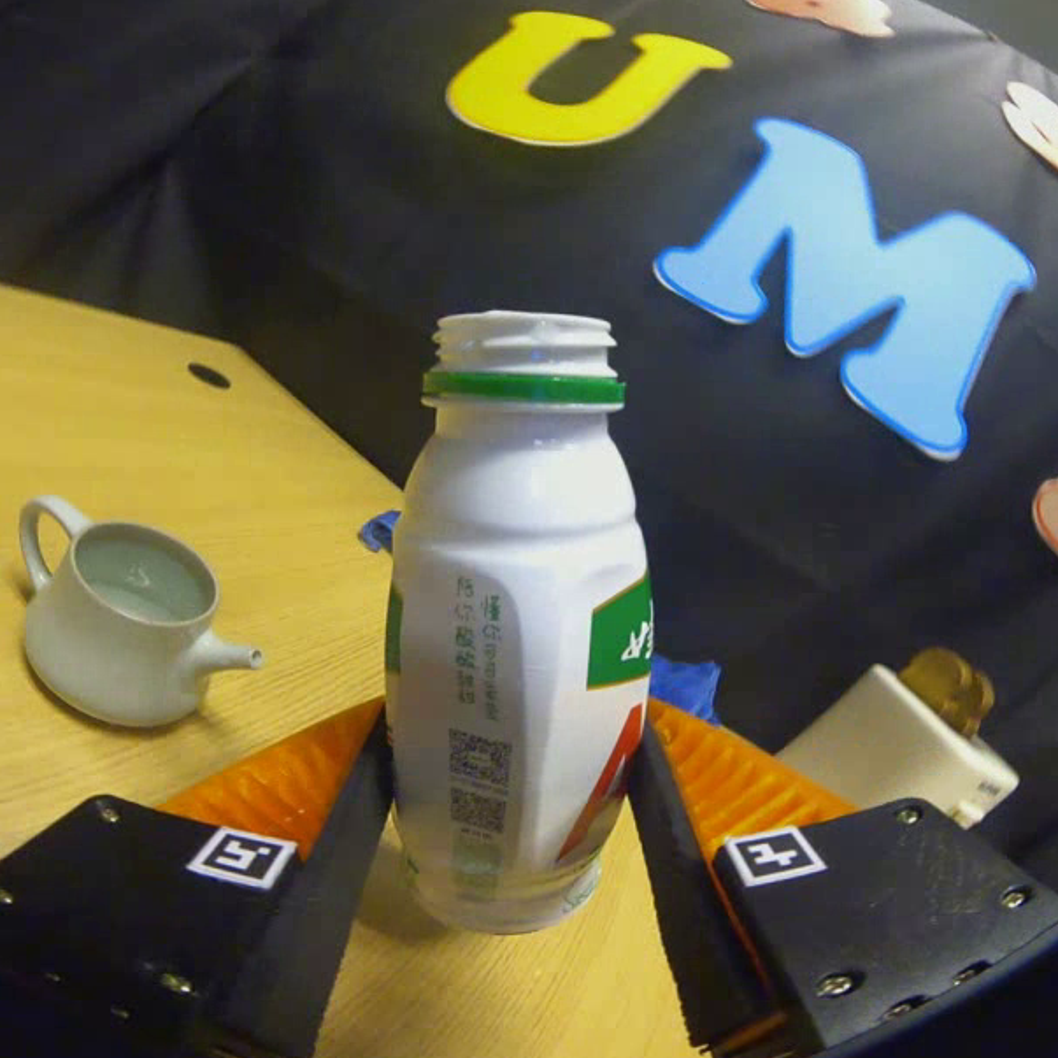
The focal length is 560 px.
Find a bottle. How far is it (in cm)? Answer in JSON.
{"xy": [523, 581], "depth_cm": 8.6}
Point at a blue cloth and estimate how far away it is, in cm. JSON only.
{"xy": [686, 683], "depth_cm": 43.9}
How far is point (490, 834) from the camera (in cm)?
9.8
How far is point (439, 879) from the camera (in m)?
0.109
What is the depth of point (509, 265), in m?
0.544
